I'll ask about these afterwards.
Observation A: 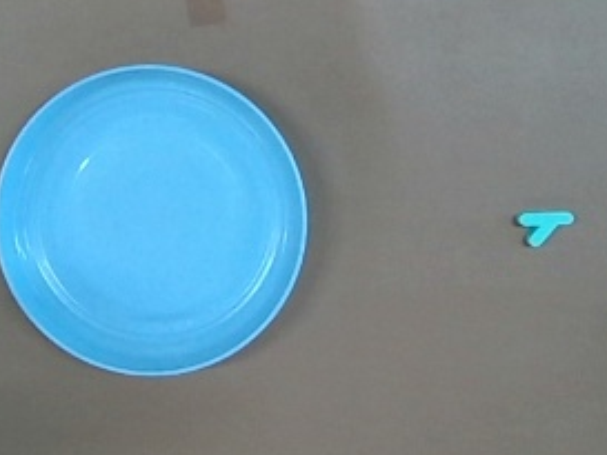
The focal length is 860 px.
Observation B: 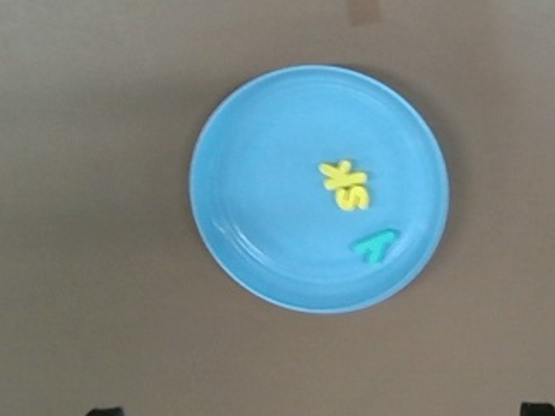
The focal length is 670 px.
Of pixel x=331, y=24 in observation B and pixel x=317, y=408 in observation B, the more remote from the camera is pixel x=317, y=408 in observation B.
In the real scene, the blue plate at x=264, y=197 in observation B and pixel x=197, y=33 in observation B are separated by 14 cm, point to point.
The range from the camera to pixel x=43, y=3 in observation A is 55 cm.
